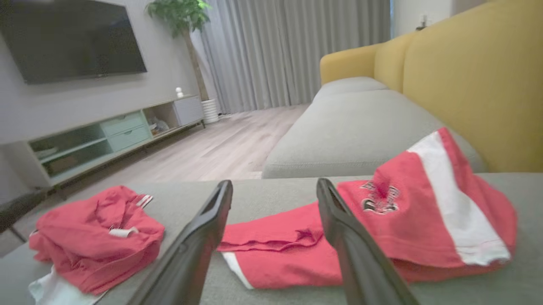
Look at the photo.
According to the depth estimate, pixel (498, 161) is 0.5 m from the camera.
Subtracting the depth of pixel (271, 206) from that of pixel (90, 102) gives 1.7 m.
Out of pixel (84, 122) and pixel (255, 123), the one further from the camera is pixel (255, 123).
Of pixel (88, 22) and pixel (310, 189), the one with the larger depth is pixel (88, 22).
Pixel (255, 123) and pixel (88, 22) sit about 1.9 m from each other.
